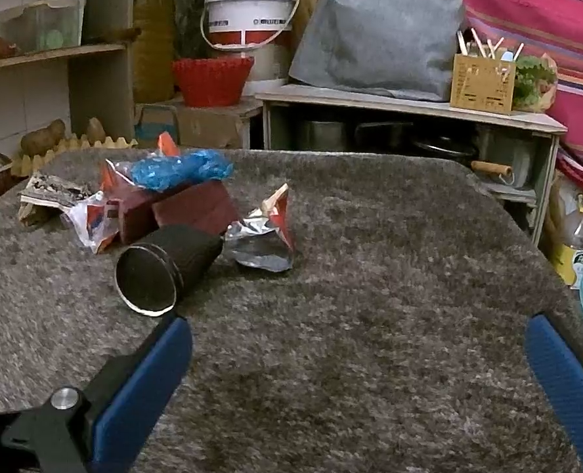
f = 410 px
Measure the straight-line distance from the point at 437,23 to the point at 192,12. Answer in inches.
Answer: 32.0 inches
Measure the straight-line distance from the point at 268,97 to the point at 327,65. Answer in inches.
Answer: 9.8 inches
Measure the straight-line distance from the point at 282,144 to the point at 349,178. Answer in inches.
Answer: 22.7 inches
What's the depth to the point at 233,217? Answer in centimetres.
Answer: 42.8 centimetres
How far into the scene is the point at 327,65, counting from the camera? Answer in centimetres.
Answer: 108.4 centimetres
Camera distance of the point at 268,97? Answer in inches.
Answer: 37.8 inches
